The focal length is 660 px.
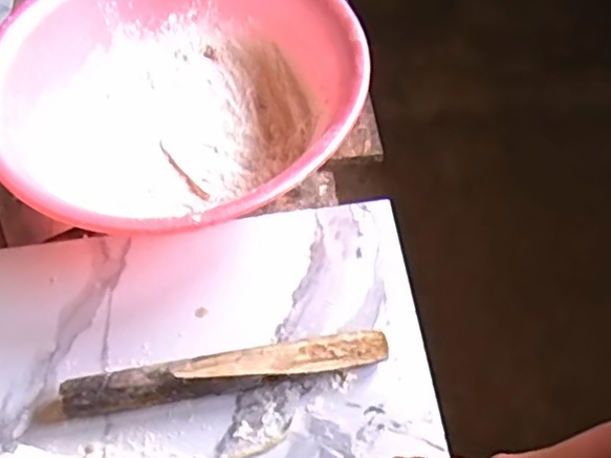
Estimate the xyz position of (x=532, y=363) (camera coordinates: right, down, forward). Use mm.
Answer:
(505, 297, 1457)

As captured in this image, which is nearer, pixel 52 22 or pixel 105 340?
pixel 105 340

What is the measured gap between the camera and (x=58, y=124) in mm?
757

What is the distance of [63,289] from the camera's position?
0.694 metres

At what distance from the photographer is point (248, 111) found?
0.818m

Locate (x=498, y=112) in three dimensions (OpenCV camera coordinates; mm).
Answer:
(564, -341, 1898)

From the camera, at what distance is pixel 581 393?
1.404 meters

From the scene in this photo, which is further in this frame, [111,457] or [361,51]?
[361,51]

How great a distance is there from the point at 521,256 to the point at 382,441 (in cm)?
113.6

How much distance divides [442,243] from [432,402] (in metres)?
1.054

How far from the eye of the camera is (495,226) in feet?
5.551

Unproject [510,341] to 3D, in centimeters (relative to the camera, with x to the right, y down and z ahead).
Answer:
(46.6, 25.4, 148.8)

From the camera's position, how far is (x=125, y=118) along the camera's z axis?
2.627 feet

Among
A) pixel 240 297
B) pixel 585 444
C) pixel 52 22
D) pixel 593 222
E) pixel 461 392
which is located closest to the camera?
pixel 585 444

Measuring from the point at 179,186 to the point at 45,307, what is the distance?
19.2 cm

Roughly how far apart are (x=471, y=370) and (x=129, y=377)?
1006 millimetres

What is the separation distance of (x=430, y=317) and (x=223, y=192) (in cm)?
90.4

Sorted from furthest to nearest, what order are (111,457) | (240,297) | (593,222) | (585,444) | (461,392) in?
1. (593,222)
2. (461,392)
3. (240,297)
4. (111,457)
5. (585,444)

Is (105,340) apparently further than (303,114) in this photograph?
No

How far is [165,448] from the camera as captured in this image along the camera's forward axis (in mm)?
615

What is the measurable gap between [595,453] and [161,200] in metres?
0.494

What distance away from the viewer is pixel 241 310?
68.1 centimetres

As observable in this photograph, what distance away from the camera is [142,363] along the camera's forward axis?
25.54 inches
